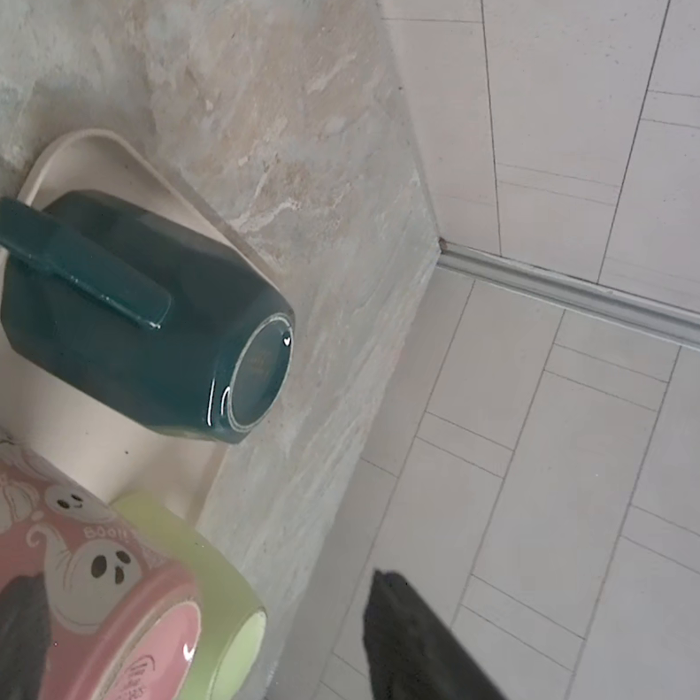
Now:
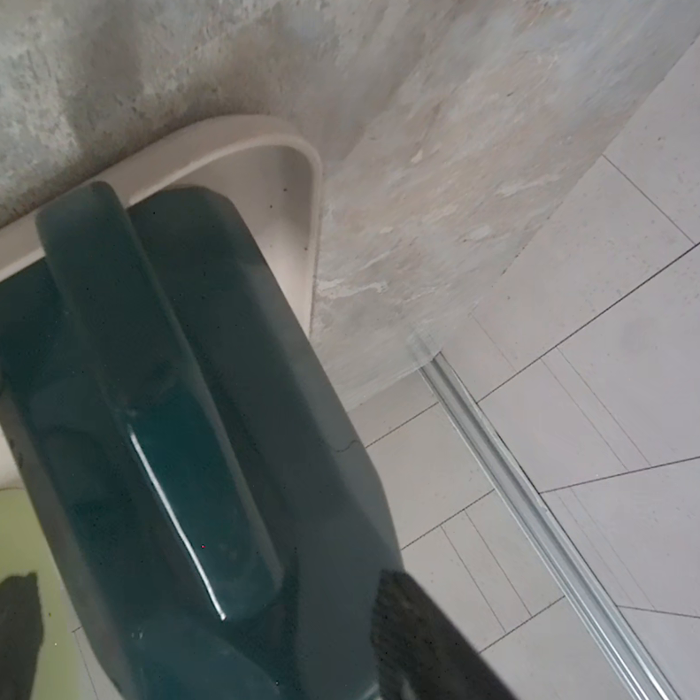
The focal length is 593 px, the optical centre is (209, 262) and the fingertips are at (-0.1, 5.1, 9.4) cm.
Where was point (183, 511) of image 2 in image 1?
[102, 290]
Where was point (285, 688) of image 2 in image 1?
[202, 339]
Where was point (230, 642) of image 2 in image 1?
[171, 342]
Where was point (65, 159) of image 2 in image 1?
out of view
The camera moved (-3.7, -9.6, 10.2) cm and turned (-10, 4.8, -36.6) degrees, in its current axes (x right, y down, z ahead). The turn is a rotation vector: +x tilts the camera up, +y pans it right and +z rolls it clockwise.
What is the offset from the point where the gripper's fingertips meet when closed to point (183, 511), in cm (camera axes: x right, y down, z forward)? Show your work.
Match in image 1: (102, 290)
Lens distortion: small
With the camera's turn undone = (102, 290) rotated by (10, -4.8, 36.6) degrees = (88, 105)
Disparity in y = 105 - 511 = -406 px
Pixels from centre = 105 - 262 = -157 px
Depth = (focal length * move down - pixels from centre * move ahead) / disparity = (593 * (-9.6) - (-157) * 10.2) / (-406) = (-5692.8 - (-1601.4)) / (-406) = -4091.4 / (-406) = 10.1 cm
Right of the camera ≈ -0.4 cm
Down from the camera ≈ 3.9 cm
Offset = (right, down, depth) - fingertips = (-0.4, 3.9, 10.1) - (-0.1, 5.1, 9.4) = (-0.3, -1.2, 0.7) cm
Would closing now pinch that exact spot? maybe
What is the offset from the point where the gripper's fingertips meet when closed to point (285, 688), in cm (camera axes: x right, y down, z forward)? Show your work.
Match in image 1: (202, 339)
Lens distortion: small
With the camera's turn undone = (202, 339) rotated by (10, -4.8, 36.6) degrees = (143, 207)
Disparity in y = 207 - 688 = -481 px
Pixels from centre = 207 - 262 = -55 px
Depth = (focal length * move down - pixels from centre * move ahead) / disparity = (593 * (-9.6) - (-55) * 10.2) / (-481) = (-5692.8 - (-561)) / (-481) = -5131.8 / (-481) = 10.7 cm
Right of the camera ≈ 1.4 cm
Down from the camera ≈ 7.2 cm
Offset = (right, down, depth) - fingertips = (1.4, 7.2, 10.7) - (-0.1, 5.1, 9.4) = (1.5, 2.1, 1.3) cm
Would closing now pinch that exact spot? no
